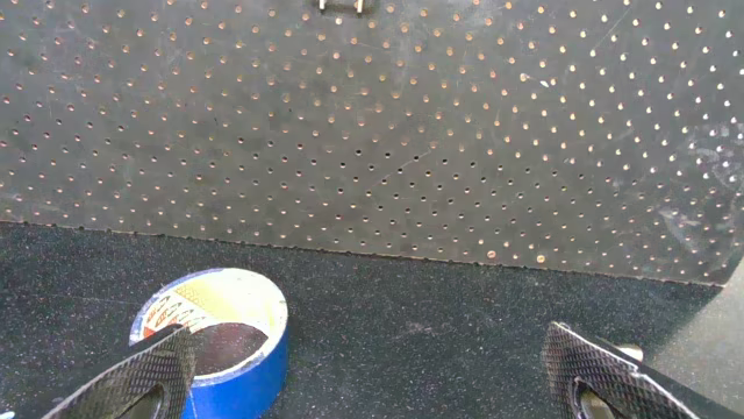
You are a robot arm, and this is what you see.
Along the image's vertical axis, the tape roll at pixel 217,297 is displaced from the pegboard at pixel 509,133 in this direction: down.
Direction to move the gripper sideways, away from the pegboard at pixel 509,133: left.
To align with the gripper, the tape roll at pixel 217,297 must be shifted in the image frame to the right.
